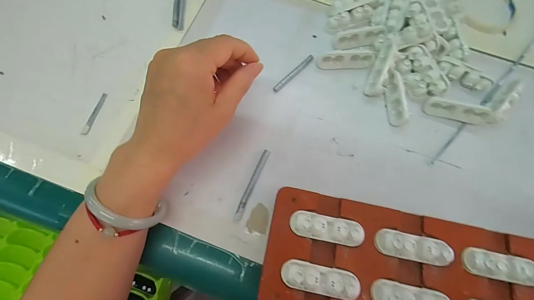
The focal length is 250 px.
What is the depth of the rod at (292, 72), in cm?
28.3
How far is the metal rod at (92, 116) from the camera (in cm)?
26.2
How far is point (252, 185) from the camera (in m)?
0.241
